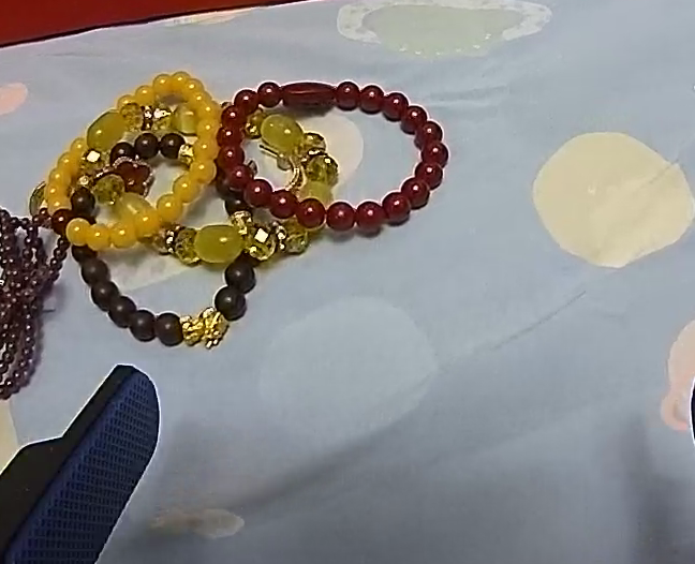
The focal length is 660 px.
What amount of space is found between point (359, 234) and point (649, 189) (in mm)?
82

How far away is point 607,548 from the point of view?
12.9 cm

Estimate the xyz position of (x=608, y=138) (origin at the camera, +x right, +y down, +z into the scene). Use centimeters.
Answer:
(7.7, -4.1, 18.3)

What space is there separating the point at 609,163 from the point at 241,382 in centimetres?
11.8

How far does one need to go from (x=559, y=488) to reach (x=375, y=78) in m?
0.135

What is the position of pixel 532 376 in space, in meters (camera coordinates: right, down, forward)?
(0.043, 0.023, 0.152)

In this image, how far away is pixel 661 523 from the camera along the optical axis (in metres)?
0.130

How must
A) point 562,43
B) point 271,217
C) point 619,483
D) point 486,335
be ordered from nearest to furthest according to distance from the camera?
1. point 619,483
2. point 486,335
3. point 271,217
4. point 562,43

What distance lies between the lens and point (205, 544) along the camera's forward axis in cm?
14.2

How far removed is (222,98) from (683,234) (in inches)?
5.81

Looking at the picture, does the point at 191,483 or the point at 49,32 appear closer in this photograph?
the point at 191,483

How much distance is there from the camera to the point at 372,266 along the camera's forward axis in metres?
0.172

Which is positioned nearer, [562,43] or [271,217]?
[271,217]

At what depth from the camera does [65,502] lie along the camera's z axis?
8.7 cm

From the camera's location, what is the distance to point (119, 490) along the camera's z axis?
0.107 meters

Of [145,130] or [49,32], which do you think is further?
[49,32]

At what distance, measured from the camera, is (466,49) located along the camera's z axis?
0.679ft

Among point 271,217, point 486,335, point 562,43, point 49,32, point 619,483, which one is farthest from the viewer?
point 49,32

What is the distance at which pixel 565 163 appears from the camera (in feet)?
0.593

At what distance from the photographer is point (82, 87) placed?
0.725 feet

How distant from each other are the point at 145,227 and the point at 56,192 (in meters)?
0.037

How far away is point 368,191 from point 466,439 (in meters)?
0.075

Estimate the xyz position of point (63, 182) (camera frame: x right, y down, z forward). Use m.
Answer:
(-0.087, -0.027, 0.188)
